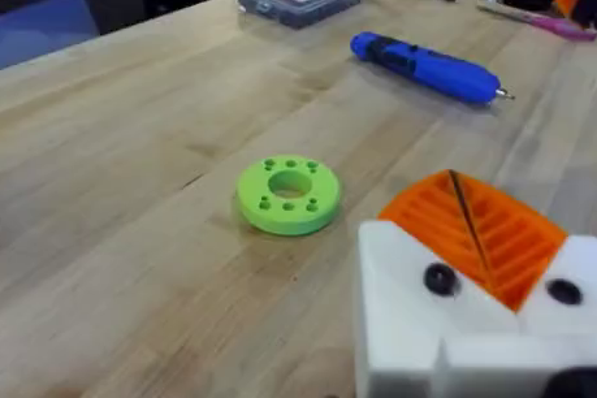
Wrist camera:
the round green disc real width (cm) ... 8.6
